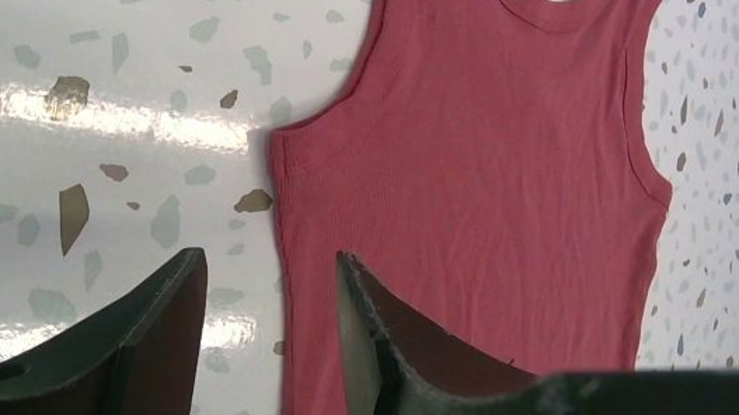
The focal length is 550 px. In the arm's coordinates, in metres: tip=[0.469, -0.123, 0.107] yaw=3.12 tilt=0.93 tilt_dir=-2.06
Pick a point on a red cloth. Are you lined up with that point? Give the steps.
Red cloth: at (478, 164)
Where the gripper would land if lowered vertically: (161, 220)
Gap right in the image ≈ 0.196 m
Gap up in the image ≈ 0.020 m
Image right, in the arm's axes = (cos(yaw), sin(yaw)) = (cos(3.12), sin(3.12)) = (-1.000, 0.022)
Image up, in the arm's axes = (-sin(yaw), cos(yaw)) = (-0.022, -1.000)
Move = gap right × image right + gap up × image up = 0.196 × (-1.000, 0.022) + 0.020 × (-0.022, -1.000) = (-0.196, -0.016) m
New position = tip + move = (0.469, -0.123) + (-0.196, -0.016) = (0.273, -0.139) m
Distance to move = √((-0.196)² + (-0.016)²) = 0.197 m
Lined up (within 0.02 m)? 0.197 ≥ 0.02, so no
